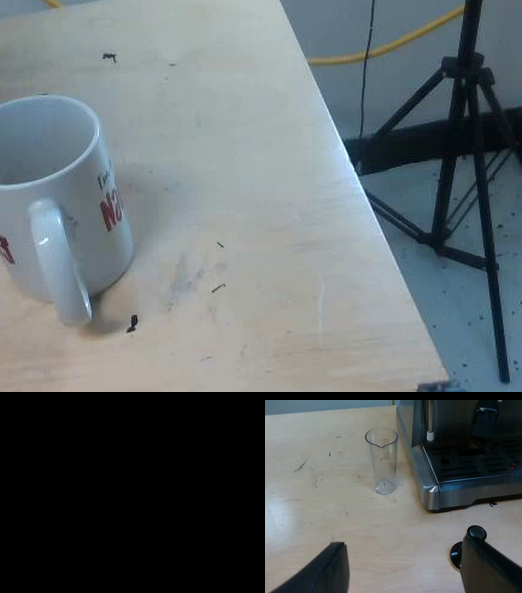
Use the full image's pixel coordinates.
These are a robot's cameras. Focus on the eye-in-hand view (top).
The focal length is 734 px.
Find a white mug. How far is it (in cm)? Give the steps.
Location: (47, 199)
Edges: (6, 103), (100, 292)
Span in pixels = sqrt((100 - 6)^2 + (292 - 103)^2) = 211 px
Physical span ≈ 12.2 cm
Depth = focal length * physical span / span in pixels = 734 * 12.2 / 211 = 42.4 cm
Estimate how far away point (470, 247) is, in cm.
140.2
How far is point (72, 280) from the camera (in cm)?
38.4
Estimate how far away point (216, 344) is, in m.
0.42
